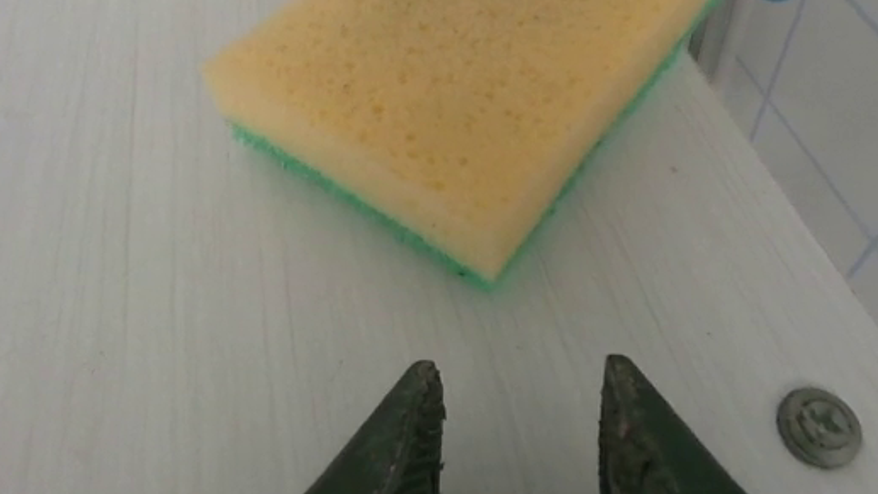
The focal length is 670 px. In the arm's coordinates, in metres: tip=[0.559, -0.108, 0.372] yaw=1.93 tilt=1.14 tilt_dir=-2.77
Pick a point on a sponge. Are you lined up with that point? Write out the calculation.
Sponge: pixel (450, 72)
Going straight down, the gripper lands at: (523, 419)
Error right in the image ≈ -0.013 m
Error up in the image ≈ 0.057 m
Image right, in the arm's axes = (cos(yaw), sin(yaw)) = (cos(1.93), sin(1.93)) = (-0.352, 0.936)
Image up, in the arm's axes = (-sin(yaw), cos(yaw)) = (-0.936, -0.352)
Move = error right × image right + error up × image up = -0.013 × (-0.352, 0.936) + 0.057 × (-0.936, -0.352) = (-0.049, -0.032) m
Goal = tip + move = (0.559, -0.108) + (-0.049, -0.032) = (0.510, -0.140) m
Distance to move = √((-0.049)² + (-0.032)²) = 0.059 m
Lined up (within 0.02 m)? 0.059 ≥ 0.02, so no
